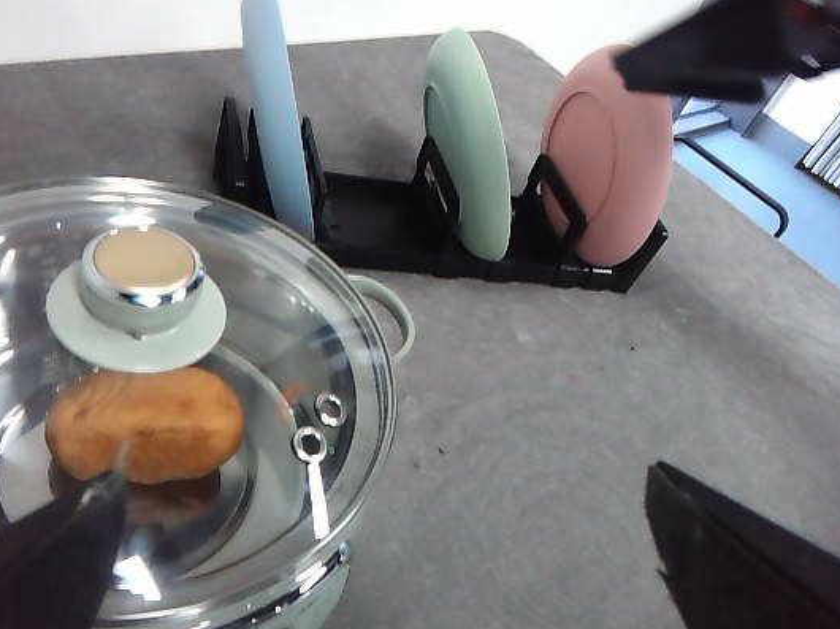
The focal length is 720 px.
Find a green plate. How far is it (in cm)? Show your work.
Position in the image: (462, 114)
Edges: (441, 37), (496, 258)
Size in pixels = √((496 - 441)² + (258 - 37)²) = 228 px
Real size ≈ 18.6 cm
Distance = focal length · real size / size in pixels = 720 · 18.6 / 228 = 58.7 cm
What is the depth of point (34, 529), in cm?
8.8
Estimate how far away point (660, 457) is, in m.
0.580
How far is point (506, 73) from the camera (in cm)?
102.4
